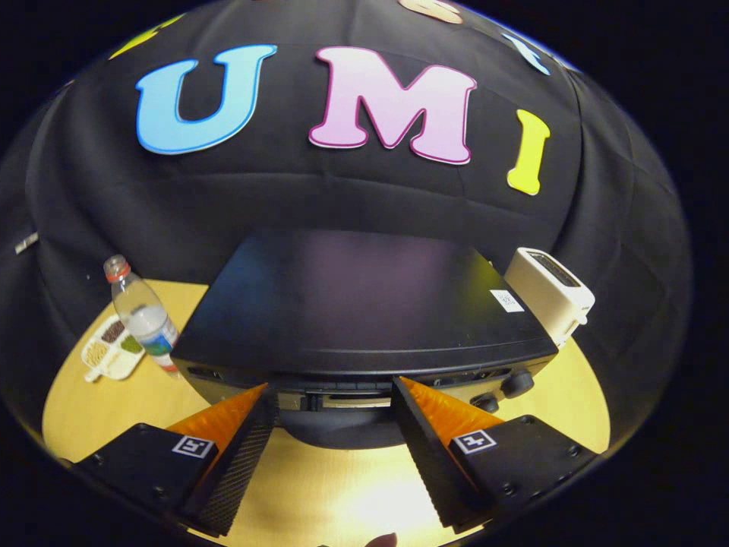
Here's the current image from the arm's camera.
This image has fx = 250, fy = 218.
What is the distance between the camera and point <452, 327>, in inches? 7.4in from the camera.
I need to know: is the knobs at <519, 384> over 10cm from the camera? Yep
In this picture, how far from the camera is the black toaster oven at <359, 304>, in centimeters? Somewhere near 19.8cm.
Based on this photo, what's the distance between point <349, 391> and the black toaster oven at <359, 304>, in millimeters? About 81mm, straight-line.
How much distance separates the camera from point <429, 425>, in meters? Around 0.089m.
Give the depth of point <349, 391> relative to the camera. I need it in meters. Depth: 0.142m.
